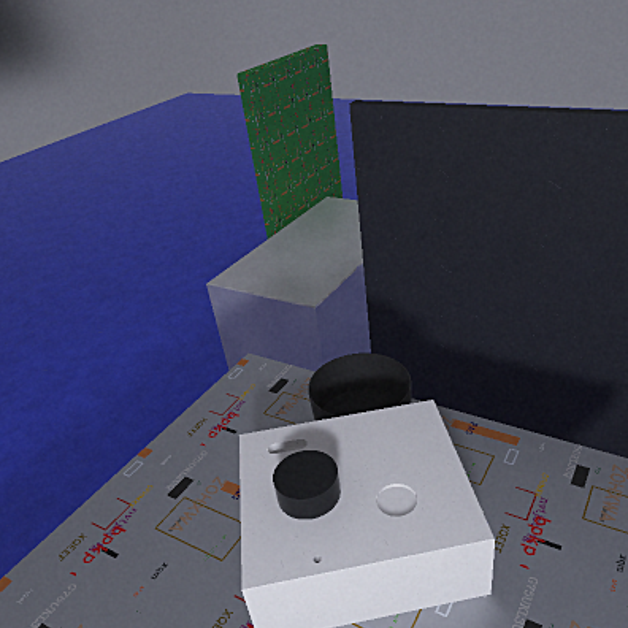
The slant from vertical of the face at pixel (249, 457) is 90°.
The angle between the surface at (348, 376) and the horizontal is 87°.
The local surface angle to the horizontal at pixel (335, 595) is 90°.
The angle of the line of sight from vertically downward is 58°.
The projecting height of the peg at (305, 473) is 2.3 centimeters.
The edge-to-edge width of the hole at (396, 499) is 3.2 centimeters.
